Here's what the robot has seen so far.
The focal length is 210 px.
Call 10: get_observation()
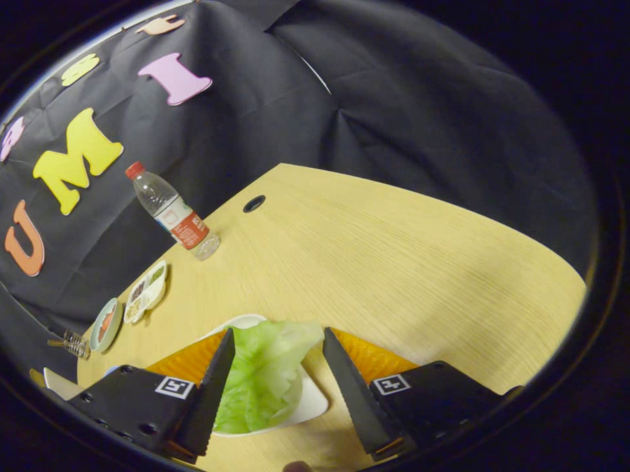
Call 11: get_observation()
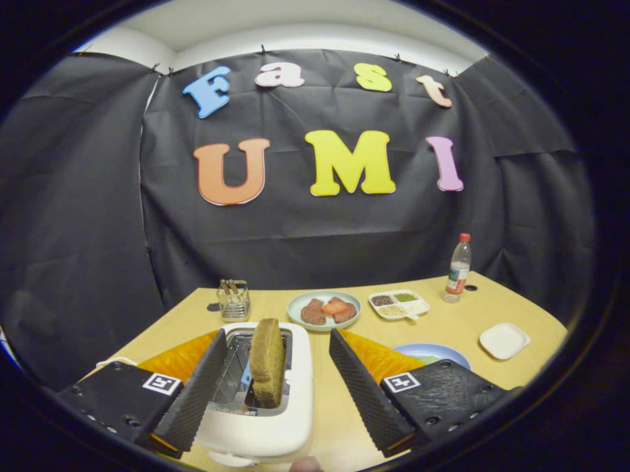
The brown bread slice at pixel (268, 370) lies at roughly 11.8 centimetres from the camera.
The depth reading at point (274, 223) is 80.1 centimetres.
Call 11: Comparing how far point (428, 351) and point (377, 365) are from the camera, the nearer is point (377, 365).
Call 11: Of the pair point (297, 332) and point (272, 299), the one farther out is point (272, 299).
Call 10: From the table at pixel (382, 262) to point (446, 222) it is 9.5 centimetres.
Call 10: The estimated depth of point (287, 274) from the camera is 24.2 centimetres.
